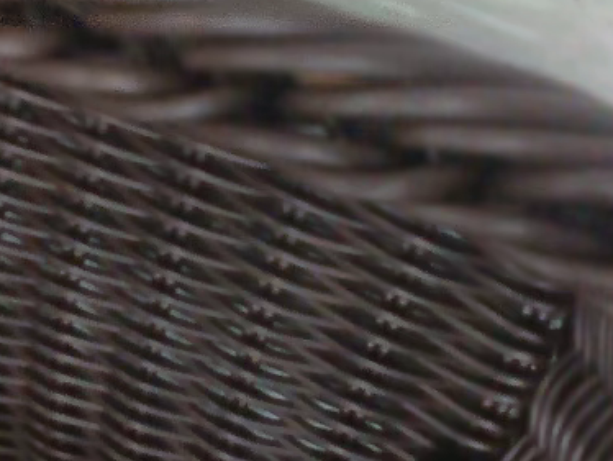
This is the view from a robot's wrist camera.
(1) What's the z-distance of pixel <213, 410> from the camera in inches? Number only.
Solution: 9.0
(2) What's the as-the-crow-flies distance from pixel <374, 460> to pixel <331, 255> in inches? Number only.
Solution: 1.9
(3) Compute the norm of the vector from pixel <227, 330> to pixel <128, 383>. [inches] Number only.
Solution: 1.2
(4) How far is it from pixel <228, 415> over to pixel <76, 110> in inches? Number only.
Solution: 3.0
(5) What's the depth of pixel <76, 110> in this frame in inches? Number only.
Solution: 8.4
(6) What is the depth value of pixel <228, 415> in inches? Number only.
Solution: 9.0
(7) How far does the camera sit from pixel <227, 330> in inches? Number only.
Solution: 8.7
